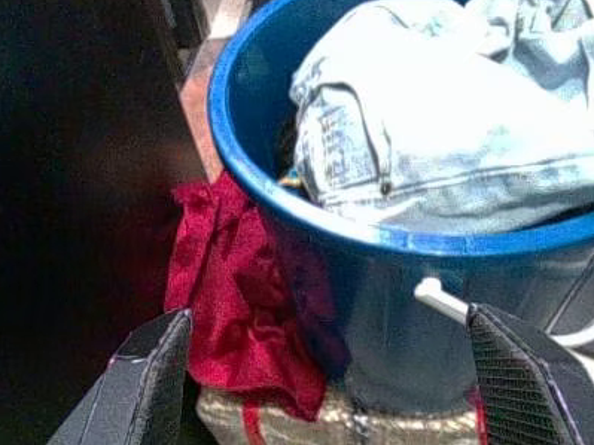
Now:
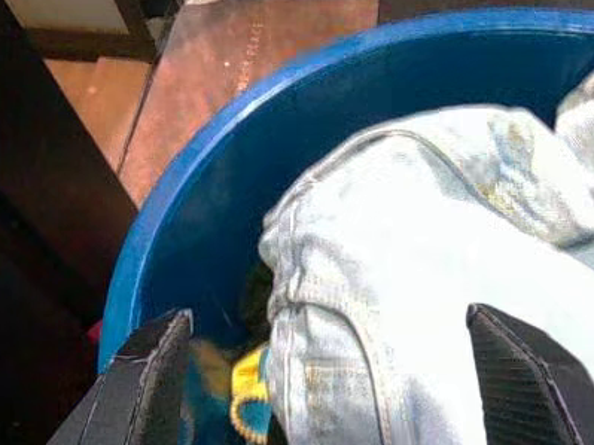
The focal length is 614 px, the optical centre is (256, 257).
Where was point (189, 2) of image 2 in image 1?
[211, 36]
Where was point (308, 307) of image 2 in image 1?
[323, 88]
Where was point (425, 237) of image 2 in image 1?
[388, 49]
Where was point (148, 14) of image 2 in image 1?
[178, 45]
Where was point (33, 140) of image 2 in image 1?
[137, 50]
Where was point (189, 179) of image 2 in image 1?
[252, 36]
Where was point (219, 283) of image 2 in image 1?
[264, 119]
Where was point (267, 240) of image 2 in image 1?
[296, 79]
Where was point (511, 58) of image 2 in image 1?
out of view
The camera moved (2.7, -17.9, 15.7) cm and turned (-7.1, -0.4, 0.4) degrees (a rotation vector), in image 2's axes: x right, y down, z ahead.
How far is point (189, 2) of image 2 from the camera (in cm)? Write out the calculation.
In image 1: (211, 36)
Lens distortion: small
Corrected for the turn = (211, 36) rotated by (7.1, 0.4, -0.4) degrees = (211, -54)
Parallax in y = -54 - 2 = -56 px
Pixels from centre = -54 - 257 = -311 px
Depth = (focal length × move down - pixels from centre × move ahead) / parallax = (614 × (-17.9) - (-311) × 15.7) / (-56) = (-10990.6 - (-4882.7)) / (-56) = -6107.9 / (-56) = 109.1 cm
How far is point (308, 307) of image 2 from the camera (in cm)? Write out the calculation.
In image 1: (323, 88)
Lens distortion: small
Corrected for the turn = (323, 88) rotated by (7.1, 0.4, -0.4) degrees = (329, 2)
Parallax in y = 2 - 307 = -305 px
Pixels from centre = 2 - 257 = -255 px
Depth = (focal length × move down - pixels from centre × move ahead) / parallax = (614 × (-17.9) - (-255) × 15.7) / (-305) = (-10990.6 - (-4003.5)) / (-305) = -6987.1 / (-305) = 22.9 cm
